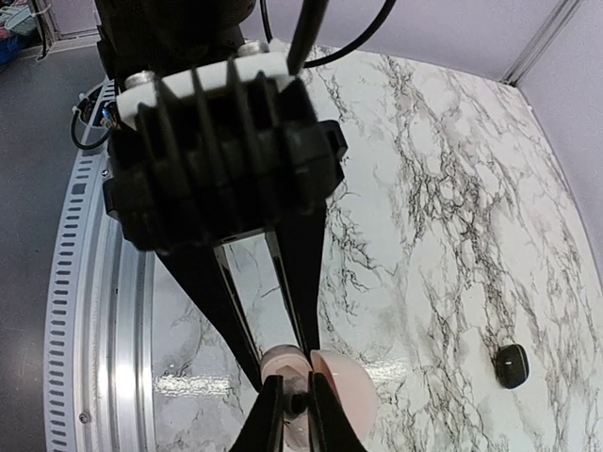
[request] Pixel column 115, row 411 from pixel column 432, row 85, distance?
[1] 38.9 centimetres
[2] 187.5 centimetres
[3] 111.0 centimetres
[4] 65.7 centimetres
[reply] 4
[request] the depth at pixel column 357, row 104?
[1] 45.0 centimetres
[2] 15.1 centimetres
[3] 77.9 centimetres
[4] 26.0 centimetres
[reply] 1
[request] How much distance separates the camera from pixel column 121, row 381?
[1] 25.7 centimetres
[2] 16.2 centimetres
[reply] 1
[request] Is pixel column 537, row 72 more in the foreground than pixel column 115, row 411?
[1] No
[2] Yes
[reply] 1
